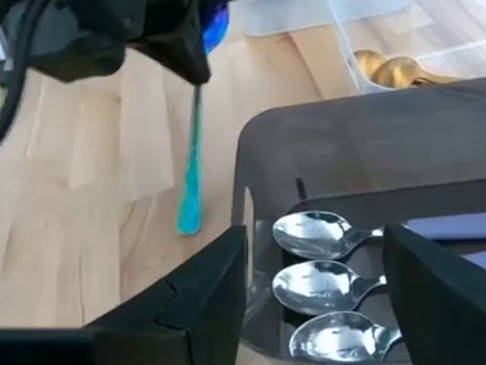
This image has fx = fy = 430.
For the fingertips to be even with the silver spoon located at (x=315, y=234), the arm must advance 133 mm.
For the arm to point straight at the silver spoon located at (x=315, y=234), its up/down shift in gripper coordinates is 74 mm down.
